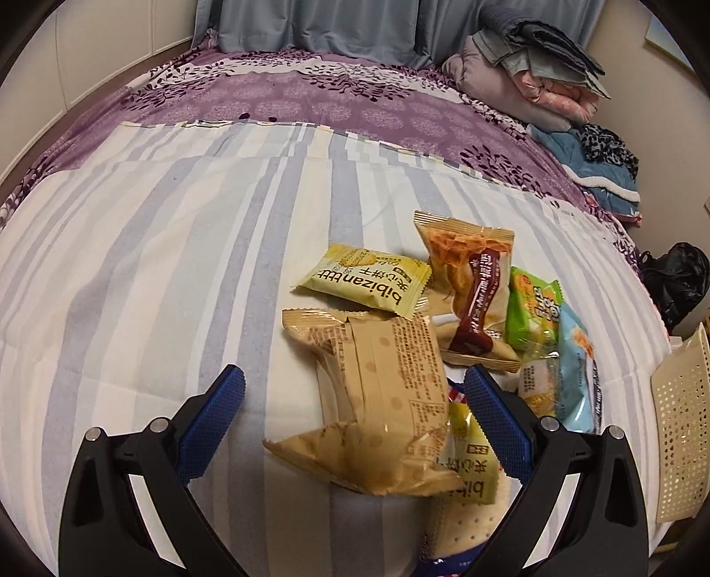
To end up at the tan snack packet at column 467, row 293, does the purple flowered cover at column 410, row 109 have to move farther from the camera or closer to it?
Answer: closer
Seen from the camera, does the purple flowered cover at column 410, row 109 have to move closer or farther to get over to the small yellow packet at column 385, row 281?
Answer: closer
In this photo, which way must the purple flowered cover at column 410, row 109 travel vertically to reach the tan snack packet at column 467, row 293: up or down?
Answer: down
